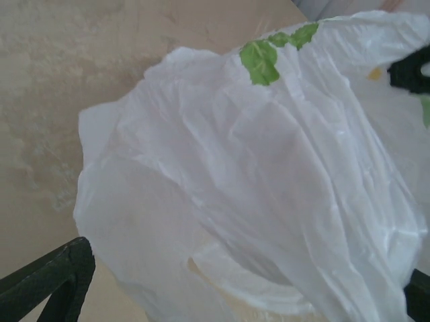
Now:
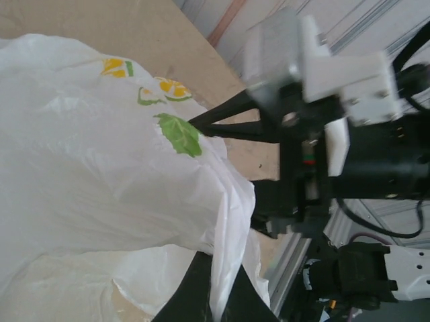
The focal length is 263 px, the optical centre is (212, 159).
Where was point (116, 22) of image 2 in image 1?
[251, 27]
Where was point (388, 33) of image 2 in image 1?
out of view
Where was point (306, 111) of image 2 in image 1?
moved
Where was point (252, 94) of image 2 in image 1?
moved
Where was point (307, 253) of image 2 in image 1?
out of view
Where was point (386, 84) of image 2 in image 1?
moved
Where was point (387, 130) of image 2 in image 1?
out of view
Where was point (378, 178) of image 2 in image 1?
out of view
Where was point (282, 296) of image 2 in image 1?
out of view
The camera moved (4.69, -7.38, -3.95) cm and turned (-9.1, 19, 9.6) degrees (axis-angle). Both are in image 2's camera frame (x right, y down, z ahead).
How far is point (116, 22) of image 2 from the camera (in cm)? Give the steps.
Match in image 1: (251, 27)
Lens distortion: small
With the camera's turn undone = (251, 27) rotated by (9.1, -19, -9.6) degrees = (133, -32)
Parallax in y = -32 - 22 = -54 px
Pixels from centre = -32 - 159 = -191 px
Depth = (focal length · move down - pixels from centre · move ahead) / parallax = (263 · (-7.38) - (-191) · (-3.95)) / (-54) = (-1940.94 - 754.45) / (-54) = -2695.39 / (-54) = 49.9 cm
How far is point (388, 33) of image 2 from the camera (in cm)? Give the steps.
Match in image 1: out of view, so can't triangulate
Depth ≈ 48.7 cm
